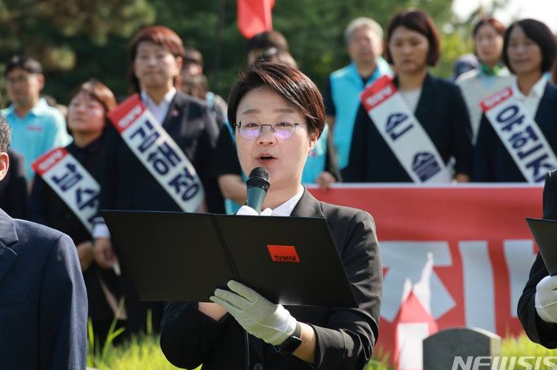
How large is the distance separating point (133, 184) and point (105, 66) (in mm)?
46571

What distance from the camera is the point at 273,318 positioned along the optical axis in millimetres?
5960

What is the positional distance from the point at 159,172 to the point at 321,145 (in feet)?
4.84

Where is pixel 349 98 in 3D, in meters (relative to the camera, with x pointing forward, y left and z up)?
(16.60, -0.55, 0.67)

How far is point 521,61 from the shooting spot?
44.2 feet

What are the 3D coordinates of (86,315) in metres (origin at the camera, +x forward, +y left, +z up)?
(6.61, 0.60, -0.40)

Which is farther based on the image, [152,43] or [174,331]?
[152,43]

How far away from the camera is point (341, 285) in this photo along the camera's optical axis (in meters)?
5.93

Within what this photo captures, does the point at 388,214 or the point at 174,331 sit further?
the point at 388,214

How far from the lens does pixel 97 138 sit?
1494 cm

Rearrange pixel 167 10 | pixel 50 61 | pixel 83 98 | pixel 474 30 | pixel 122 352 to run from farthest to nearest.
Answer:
pixel 167 10 > pixel 50 61 > pixel 474 30 > pixel 83 98 > pixel 122 352

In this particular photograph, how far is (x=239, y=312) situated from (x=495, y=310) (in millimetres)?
7453

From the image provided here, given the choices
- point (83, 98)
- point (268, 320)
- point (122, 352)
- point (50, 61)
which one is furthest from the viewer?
point (50, 61)

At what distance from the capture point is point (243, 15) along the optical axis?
19737 millimetres

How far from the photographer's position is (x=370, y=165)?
14071mm

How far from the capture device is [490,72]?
17.2 metres

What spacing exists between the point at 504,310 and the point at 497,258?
0.34 m

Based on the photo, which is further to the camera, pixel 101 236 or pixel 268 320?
pixel 101 236

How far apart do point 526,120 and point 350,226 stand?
21.7 ft

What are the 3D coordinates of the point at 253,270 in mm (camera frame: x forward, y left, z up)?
(5937, 68, -238)

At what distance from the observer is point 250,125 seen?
22.4ft

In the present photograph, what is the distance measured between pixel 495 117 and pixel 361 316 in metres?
7.09

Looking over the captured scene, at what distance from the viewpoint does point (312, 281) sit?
5.94 m
